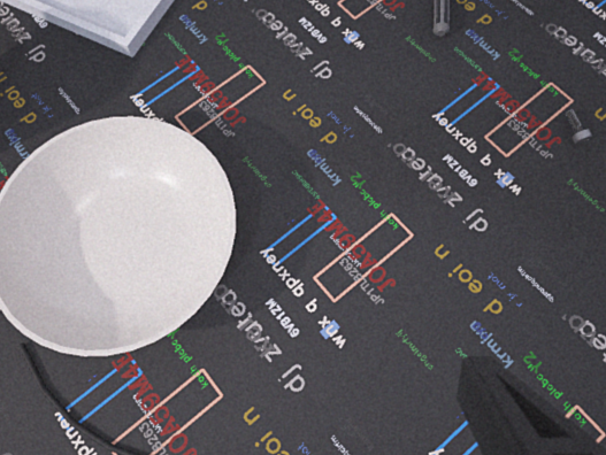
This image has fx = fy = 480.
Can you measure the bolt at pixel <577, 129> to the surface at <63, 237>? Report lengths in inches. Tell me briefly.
I'd say 14.0 in.
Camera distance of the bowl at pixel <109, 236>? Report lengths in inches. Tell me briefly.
I'd estimate 12.5 in.
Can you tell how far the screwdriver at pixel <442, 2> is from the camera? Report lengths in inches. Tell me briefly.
14.3 in.
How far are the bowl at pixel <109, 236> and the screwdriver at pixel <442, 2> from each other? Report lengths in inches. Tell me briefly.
approx 11.7 in
